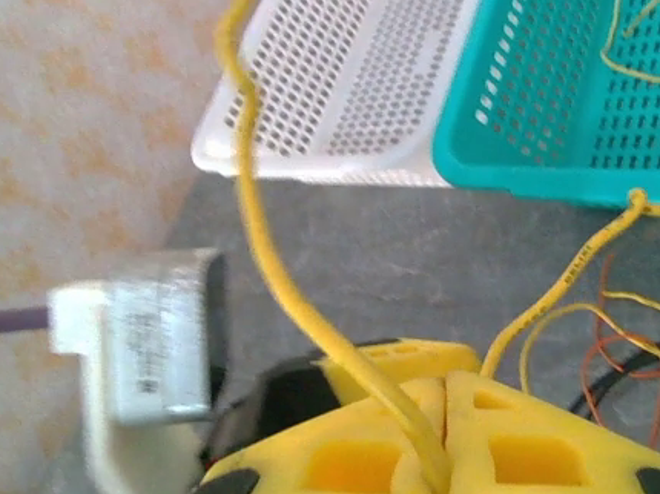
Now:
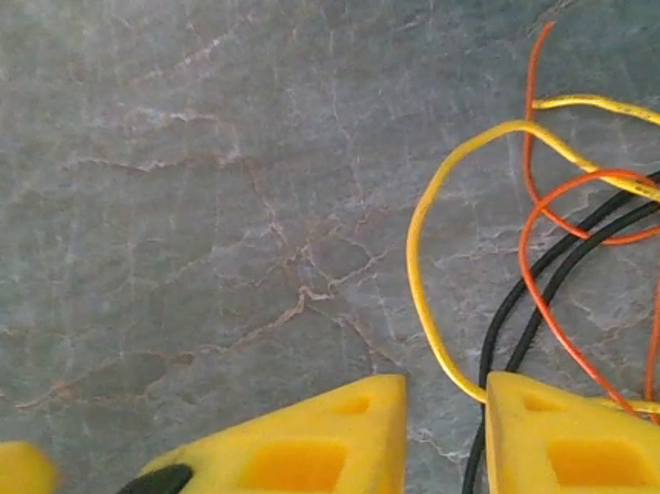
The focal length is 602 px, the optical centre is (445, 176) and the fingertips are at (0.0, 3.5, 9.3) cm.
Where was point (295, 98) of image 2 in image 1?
[477, 271]
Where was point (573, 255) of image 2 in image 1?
[613, 380]
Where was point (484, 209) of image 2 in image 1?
[571, 349]
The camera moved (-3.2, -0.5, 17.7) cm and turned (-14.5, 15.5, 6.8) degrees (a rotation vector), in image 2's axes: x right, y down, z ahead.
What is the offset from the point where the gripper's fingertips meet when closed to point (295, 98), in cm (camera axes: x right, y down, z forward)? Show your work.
In image 1: (477, 271)
Lens distortion: small, but the parallax is too slight for a reliable depth
Depth ≈ 23.5 cm
Right of the camera = (x - centre x) * depth / focal length = (295 - 445) * 23.5 / 602 = -5.9 cm
Down from the camera = (y - centre y) * depth / focal length = (98 - 176) * 23.5 / 602 = -3.0 cm
Offset = (right, down, depth) - fingertips = (-5.9, -3.0, 23.5) - (0.0, 3.5, 9.3) = (-5.9, -6.5, 14.2) cm
Between the fingers? no
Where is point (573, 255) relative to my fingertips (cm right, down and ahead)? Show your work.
In image 1: (613, 380)
Lens distortion: small
Corrected for the turn = (613, 380) rotated by (14.5, -15.5, -6.8) degrees = (454, 205)
Disparity in x = 454 - 573 = -119 px
Pixels from centre = 454 - 445 = 9 px
Depth = (focal length * move right - pixels from centre * move ahead) / disparity = (602 * (-3.2) - 9 * 17.7) / (-119) = (-1926.4 - 159.3) / (-119) = -2085.7 / (-119) = 17.5 cm
Right of the camera = (x - centre x) * depth / focal length = (573 - 445) * 17.5 / 602 = 3.7 cm
Down from the camera = (y - centre y) * depth / focal length = (255 - 176) * 17.5 / 602 = 2.3 cm
Offset = (right, down, depth) - fingertips = (3.7, 2.3, 17.5) - (0.0, 3.5, 9.3) = (3.7, -1.2, 8.2) cm
Between the fingers? no
